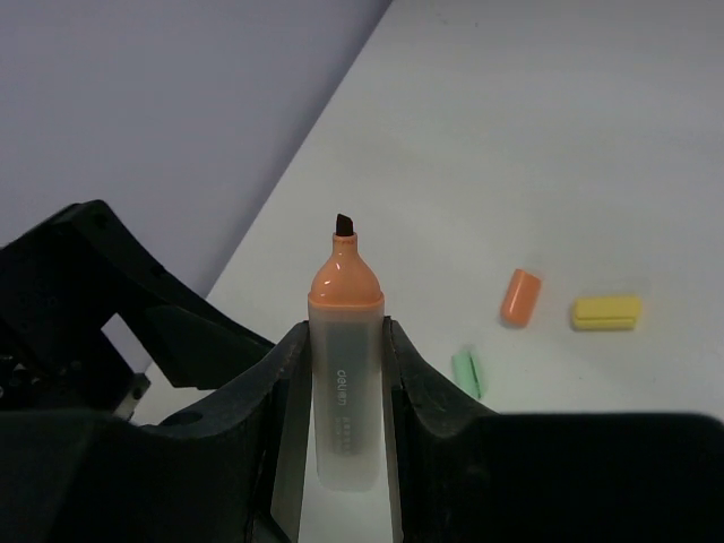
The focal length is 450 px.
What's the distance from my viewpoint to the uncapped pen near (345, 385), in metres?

0.144 m

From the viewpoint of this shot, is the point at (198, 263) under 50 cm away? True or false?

False

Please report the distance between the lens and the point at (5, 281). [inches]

6.3 in

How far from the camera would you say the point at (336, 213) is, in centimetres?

53.9 cm

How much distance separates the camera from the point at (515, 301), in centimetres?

34.5 cm

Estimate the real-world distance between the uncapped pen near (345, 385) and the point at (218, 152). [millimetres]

544 mm

